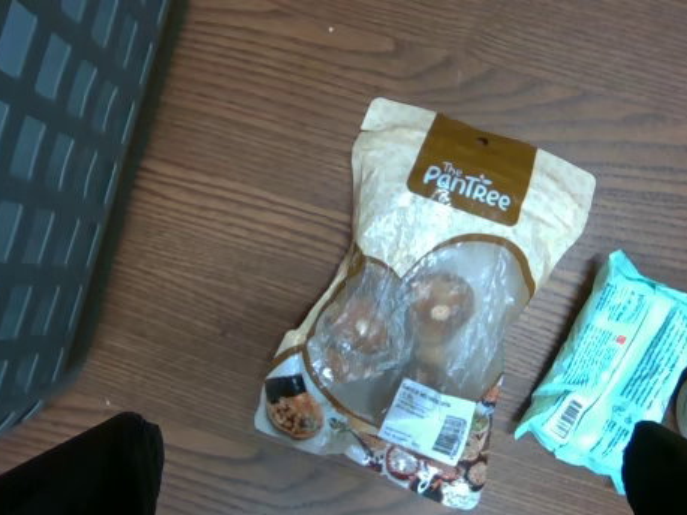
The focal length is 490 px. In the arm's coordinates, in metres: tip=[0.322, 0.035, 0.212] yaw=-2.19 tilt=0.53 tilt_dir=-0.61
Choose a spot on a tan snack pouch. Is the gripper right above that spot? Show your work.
Tan snack pouch: at (380, 391)
Going straight down, the gripper lands at: (386, 353)
Gap right in the image ≈ -0.004 m
Gap up in the image ≈ -0.022 m
Image right, in the arm's axes = (cos(yaw), sin(yaw)) = (cos(-2.19), sin(-2.19)) = (-0.580, -0.814)
Image up, in the arm's axes = (-sin(yaw), cos(yaw)) = (0.814, -0.580)
Move = gap right × image right + gap up × image up = -0.004 × (-0.580, -0.814) + (-0.022) × (0.814, -0.580) = (-0.016, 0.016) m
New position = tip + move = (0.322, 0.035) + (-0.016, 0.016) = (0.306, 0.051) m
Length of the move = √((-0.016)² + 0.016²) = 0.023 m
Lined up (within 0.02 m)? 0.023 ≥ 0.02, so no
